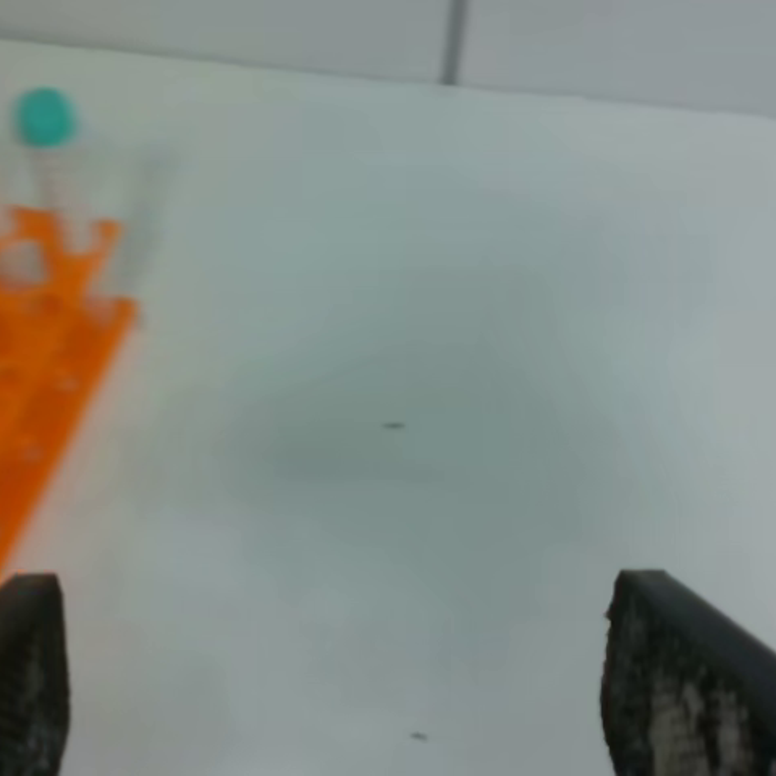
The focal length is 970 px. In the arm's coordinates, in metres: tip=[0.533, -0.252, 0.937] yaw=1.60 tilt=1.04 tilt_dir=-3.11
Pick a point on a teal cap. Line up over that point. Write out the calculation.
Teal cap: at (52, 120)
Going straight down, the gripper lands: below the picture
Offset right in the picture: about -0.088 m
Offset up in the picture: about 0.234 m
Picture right, in the arm's axes = (cos(yaw), sin(yaw)) = (cos(1.60), sin(1.60)) = (-0.029, 1.000)
Picture up, in the arm's axes = (-sin(yaw), cos(yaw)) = (-1.000, -0.029)
Move = offset right * picture right + offset up * picture up = -0.088 * (-0.029, 1.000) + 0.234 * (-1.000, -0.029) = (-0.231, -0.095) m
New position = tip + move = (0.533, -0.252) + (-0.231, -0.095) = (0.302, -0.347) m
Length of the move = sqrt((-0.231)^2 + (-0.095)^2) = 0.250 m
Lined up to begin with (within 0.02 m)? 0.250 >= 0.02, so no
